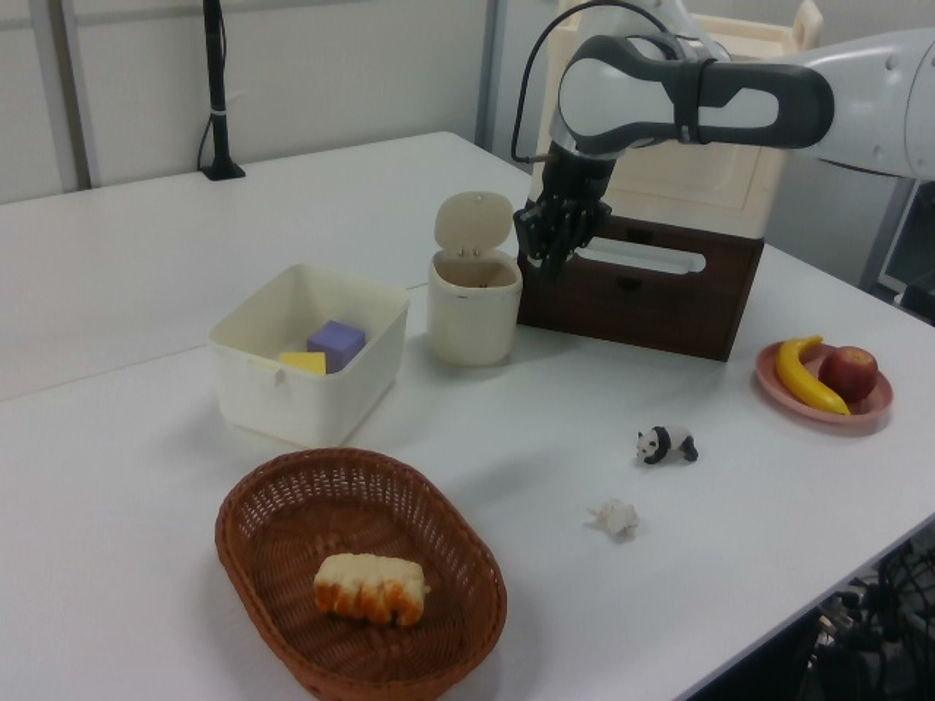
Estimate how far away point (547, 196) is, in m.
0.99
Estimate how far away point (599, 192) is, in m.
0.98
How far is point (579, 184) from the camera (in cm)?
96.1
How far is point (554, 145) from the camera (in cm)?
96.5
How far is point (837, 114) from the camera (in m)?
0.66
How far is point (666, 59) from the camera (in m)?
0.79
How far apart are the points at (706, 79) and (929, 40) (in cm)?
15.7
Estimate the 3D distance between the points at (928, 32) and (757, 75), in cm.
11.9
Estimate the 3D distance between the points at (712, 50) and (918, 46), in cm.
22.1
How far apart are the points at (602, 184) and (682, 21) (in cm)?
19.6
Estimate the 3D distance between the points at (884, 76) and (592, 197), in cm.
37.4
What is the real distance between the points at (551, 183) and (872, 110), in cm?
38.6
